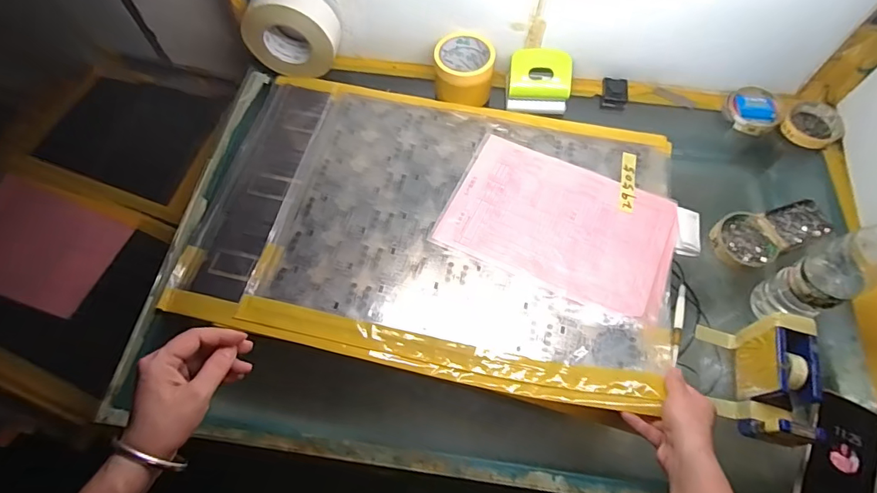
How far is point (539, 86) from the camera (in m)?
0.728
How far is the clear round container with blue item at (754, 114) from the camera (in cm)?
76.8
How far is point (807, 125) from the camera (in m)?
0.752
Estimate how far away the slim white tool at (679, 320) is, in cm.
59.3
